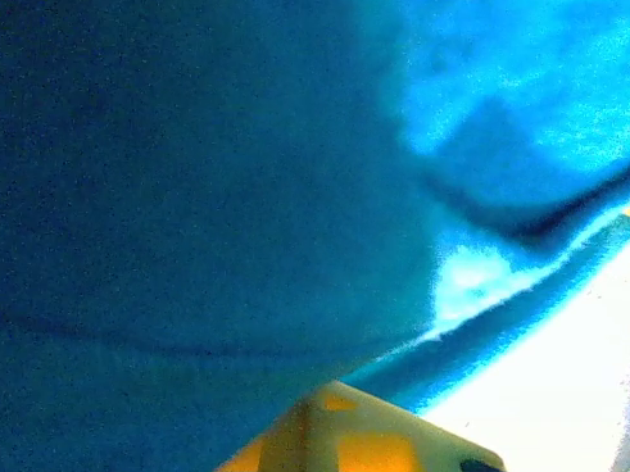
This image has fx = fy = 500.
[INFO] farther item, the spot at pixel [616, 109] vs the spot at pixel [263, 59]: spot at pixel [616, 109]
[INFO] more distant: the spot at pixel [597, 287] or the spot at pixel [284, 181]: spot at pixel [597, 287]
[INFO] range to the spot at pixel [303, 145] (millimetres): 83
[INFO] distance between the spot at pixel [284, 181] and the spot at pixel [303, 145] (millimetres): 7
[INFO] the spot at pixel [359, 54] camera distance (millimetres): 81
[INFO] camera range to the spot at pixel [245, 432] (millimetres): 71
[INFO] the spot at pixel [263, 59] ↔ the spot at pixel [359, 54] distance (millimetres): 18
